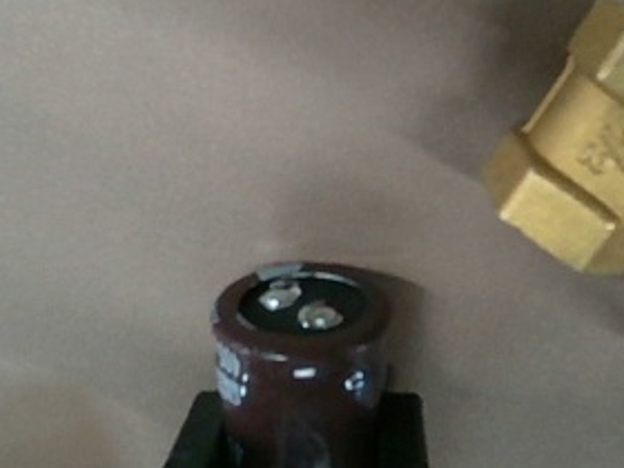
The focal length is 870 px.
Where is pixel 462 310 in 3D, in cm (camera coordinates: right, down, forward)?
(2.7, 1.4, 15.7)

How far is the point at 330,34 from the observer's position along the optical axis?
5.52 inches

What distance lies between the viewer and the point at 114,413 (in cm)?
18.1

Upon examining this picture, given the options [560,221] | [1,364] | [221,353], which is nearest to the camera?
[560,221]

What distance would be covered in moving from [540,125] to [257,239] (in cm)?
5.6

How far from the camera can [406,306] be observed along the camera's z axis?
15.9cm

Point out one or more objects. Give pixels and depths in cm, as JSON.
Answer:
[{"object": "dark brown electrolytic capacitor", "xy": [301, 373], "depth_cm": 13.5}]

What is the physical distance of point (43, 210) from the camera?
164 millimetres

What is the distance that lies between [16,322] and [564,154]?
11.2 centimetres

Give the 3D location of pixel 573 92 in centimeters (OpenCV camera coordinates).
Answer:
(3.8, -2.1, 12.3)

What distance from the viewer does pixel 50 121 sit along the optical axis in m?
0.156

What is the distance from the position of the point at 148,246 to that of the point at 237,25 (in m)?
0.046

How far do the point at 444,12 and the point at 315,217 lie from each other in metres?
0.043

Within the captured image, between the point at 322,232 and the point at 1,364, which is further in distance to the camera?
the point at 1,364

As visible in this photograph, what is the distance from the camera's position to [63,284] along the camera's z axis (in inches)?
6.69

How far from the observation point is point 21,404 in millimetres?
184

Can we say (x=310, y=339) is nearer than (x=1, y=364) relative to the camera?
Yes

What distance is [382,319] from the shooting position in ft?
0.471
